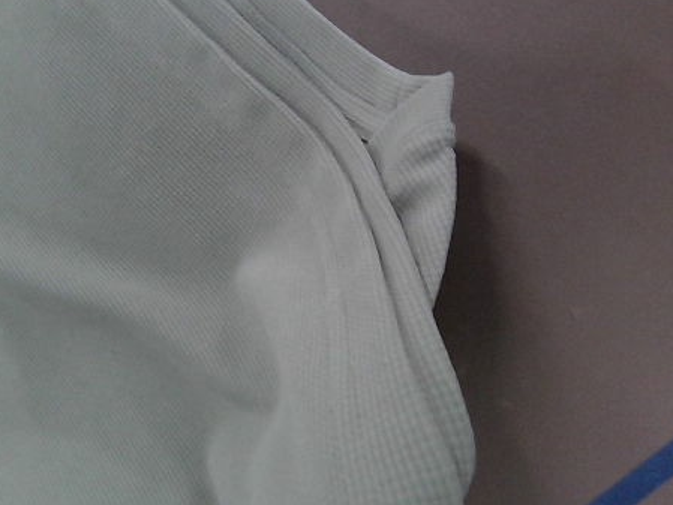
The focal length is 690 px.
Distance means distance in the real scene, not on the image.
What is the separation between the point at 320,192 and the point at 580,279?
9.9 centimetres

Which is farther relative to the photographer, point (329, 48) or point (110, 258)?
point (110, 258)

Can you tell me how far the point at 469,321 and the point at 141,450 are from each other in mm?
149

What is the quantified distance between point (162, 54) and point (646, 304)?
8.05 inches

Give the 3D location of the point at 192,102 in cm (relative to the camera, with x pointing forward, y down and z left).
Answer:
(27.3, -6.0, 5.7)

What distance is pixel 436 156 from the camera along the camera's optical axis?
234 mm

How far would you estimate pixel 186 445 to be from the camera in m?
0.29

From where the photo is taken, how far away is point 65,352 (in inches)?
11.77

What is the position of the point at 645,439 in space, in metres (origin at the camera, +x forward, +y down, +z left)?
(0.252, 0.066, -0.109)

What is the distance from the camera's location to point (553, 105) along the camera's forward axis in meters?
0.25

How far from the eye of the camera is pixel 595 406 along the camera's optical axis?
0.26m

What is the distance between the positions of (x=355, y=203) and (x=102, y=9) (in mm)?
135

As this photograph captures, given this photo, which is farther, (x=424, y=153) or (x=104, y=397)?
(x=104, y=397)

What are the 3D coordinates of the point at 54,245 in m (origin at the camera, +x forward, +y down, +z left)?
(0.294, -0.003, 0.122)

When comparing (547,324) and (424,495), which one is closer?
(424,495)

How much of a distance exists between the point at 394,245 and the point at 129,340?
0.419ft

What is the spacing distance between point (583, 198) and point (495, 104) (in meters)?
0.04

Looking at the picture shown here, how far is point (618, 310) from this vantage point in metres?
0.25

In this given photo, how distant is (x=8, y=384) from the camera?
0.31 m

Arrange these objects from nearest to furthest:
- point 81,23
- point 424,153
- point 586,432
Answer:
point 424,153 → point 586,432 → point 81,23

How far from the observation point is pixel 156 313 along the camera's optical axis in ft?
0.93

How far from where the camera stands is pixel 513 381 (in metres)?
0.26

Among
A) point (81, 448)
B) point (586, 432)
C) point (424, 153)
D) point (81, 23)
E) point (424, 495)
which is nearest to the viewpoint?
point (424, 495)
